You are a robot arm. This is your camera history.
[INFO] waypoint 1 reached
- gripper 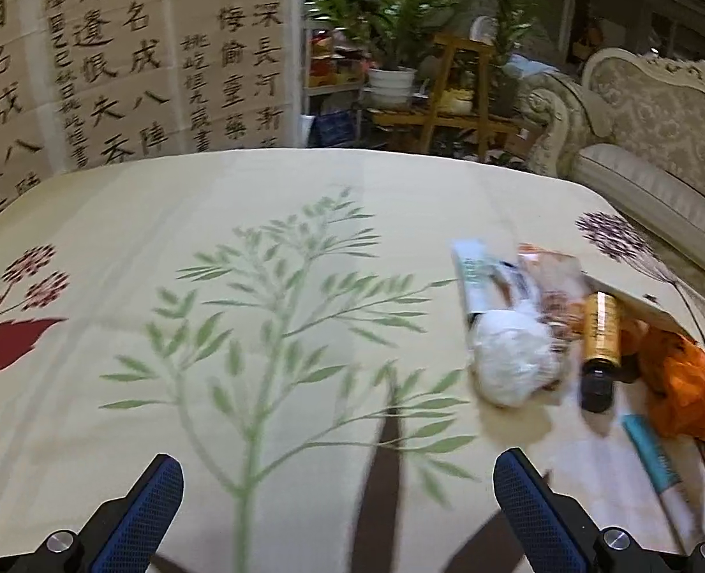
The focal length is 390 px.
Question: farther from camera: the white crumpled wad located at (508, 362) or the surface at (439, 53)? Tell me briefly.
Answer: The surface at (439, 53), it's more distant.

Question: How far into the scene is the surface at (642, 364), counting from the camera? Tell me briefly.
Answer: Roughly 19 cm.

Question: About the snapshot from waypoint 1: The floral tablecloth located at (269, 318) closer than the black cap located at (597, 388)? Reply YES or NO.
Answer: NO

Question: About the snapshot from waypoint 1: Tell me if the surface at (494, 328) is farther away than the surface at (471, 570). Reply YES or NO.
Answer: YES

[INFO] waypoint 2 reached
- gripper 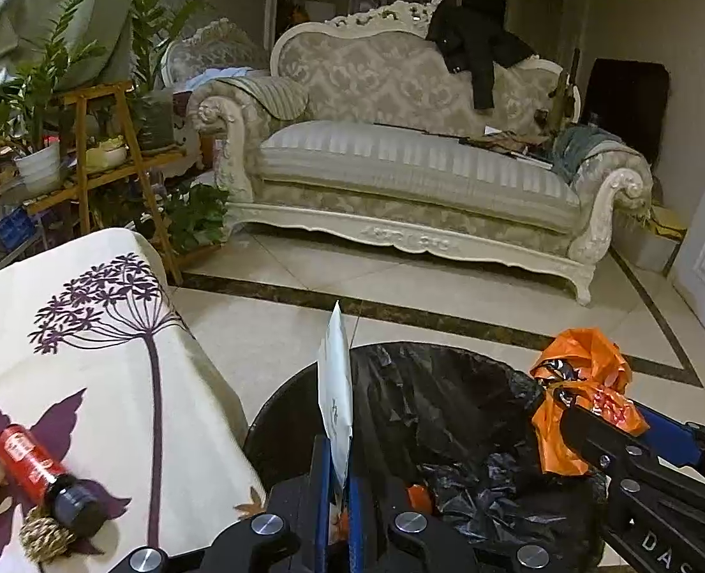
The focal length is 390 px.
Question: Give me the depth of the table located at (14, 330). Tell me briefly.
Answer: Close to 21 cm.

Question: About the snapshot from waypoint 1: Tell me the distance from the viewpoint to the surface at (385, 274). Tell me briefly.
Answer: The surface at (385, 274) sits about 25 cm away.

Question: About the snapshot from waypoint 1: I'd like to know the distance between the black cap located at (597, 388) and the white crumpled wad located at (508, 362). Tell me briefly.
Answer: Around 6 cm, point to point.

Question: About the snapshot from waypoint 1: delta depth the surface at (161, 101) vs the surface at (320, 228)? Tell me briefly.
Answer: 45 cm farther.

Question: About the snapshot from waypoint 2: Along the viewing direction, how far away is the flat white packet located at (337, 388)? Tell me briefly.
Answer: It's about 12 cm away.

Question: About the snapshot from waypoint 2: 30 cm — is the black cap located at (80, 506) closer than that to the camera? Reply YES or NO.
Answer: YES

